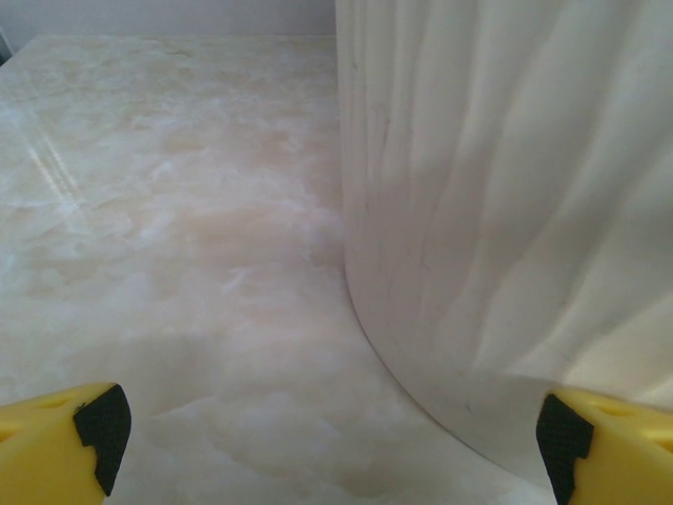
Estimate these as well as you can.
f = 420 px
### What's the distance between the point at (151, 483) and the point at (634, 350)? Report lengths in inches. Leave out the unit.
5.9

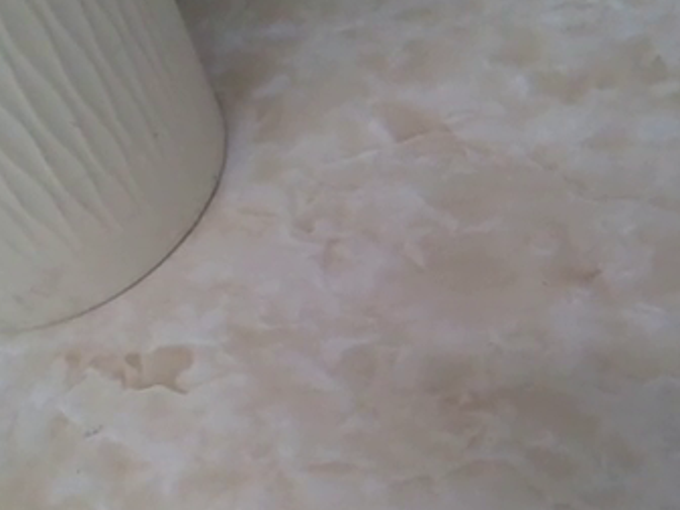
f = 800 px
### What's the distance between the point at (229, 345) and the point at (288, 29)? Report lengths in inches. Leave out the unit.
9.7

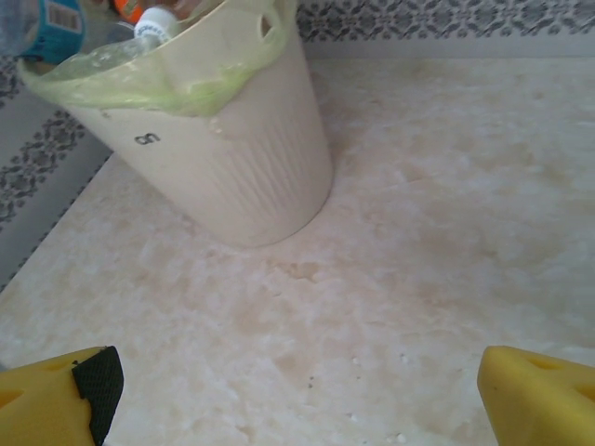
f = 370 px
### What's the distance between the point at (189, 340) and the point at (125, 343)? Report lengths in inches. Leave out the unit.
3.9

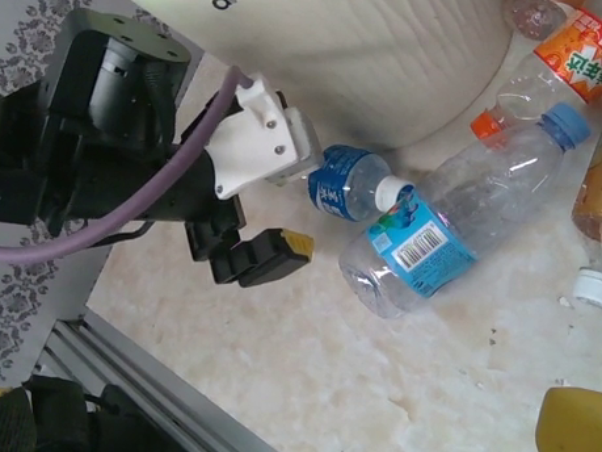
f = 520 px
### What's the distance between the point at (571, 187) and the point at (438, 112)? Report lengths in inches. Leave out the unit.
4.9

